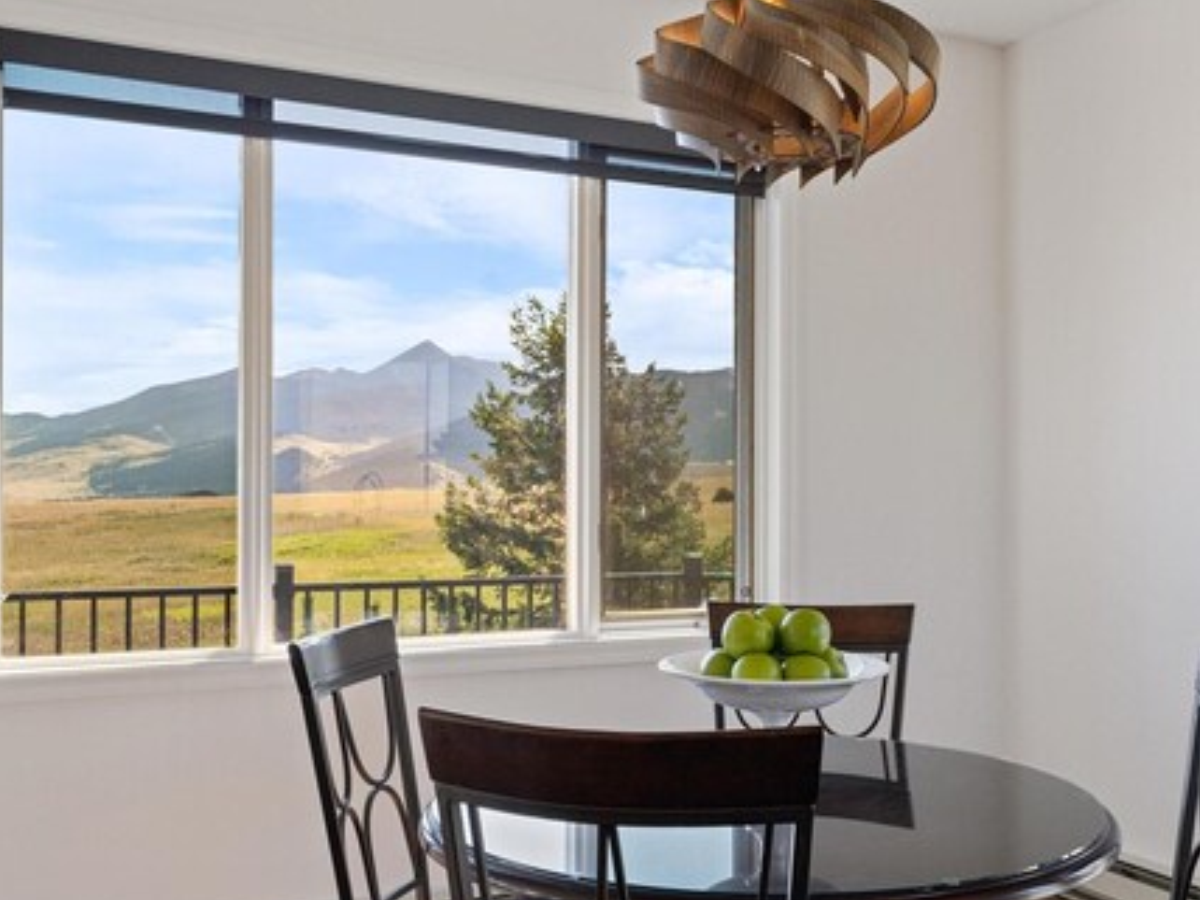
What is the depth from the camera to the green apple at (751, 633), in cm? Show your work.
Opposite edges: (720, 633), (776, 633)
Actual size across the line of sight: about 8.8 cm
Size in the image = 776 - 720 = 56 px
Focal length: about 1300 px
Depth = focal length * actual size / size in the image = 1300 * 8.8 / 56 = 204.3 cm
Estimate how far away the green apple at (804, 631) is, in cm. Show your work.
Opposite edges: (778, 631), (832, 631)
Actual size across the line of sight: about 8.5 cm
Size in the image = 832 - 778 = 54 px
Depth = focal length * actual size / size in the image = 1300 * 8.5 / 54 = 204.6 cm
